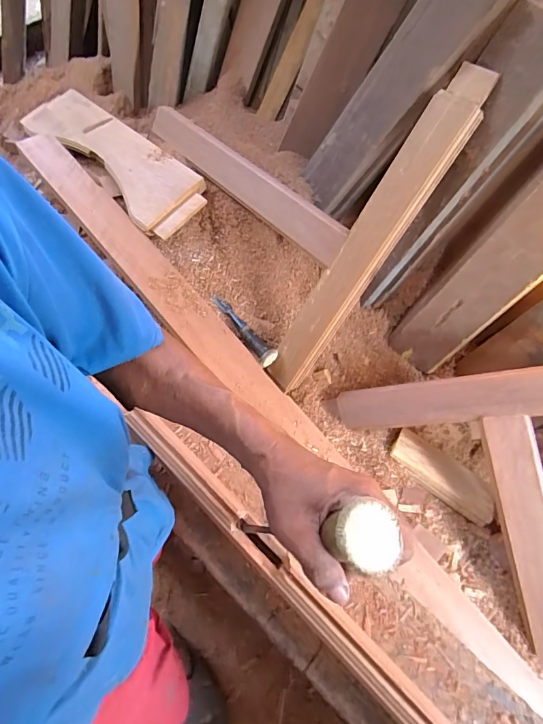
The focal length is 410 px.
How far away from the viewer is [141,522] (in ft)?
1.582

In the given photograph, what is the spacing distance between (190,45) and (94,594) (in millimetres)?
1244

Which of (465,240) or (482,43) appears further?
(465,240)

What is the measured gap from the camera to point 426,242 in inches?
33.22

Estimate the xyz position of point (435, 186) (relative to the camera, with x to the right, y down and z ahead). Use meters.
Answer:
(0.287, -0.313, 0.726)

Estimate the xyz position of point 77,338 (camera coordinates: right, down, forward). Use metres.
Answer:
(-0.156, -0.021, 0.321)

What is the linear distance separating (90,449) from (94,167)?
98.8 cm

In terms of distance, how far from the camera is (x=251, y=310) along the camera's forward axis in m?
0.972

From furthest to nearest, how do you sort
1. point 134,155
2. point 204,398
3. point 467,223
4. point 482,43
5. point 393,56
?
point 134,155
point 467,223
point 393,56
point 482,43
point 204,398

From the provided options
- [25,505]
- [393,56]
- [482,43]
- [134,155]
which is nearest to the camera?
[25,505]

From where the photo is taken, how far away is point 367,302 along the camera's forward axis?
3.214 feet

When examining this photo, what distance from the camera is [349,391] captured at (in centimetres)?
95.7

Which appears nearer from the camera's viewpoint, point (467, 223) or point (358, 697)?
point (358, 697)

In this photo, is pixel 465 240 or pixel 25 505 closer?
pixel 25 505

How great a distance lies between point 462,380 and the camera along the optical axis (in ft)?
2.761

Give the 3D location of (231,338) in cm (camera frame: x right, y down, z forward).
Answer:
(-9.2, -5.7, 92.5)

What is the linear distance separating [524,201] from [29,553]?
0.825 meters

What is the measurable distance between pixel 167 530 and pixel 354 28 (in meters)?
0.989

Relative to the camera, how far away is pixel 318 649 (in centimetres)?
59.0

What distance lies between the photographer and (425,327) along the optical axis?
3.077 ft

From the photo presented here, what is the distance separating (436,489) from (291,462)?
69.0cm

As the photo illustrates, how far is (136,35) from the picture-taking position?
1.019m

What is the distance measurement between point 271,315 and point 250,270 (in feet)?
0.392
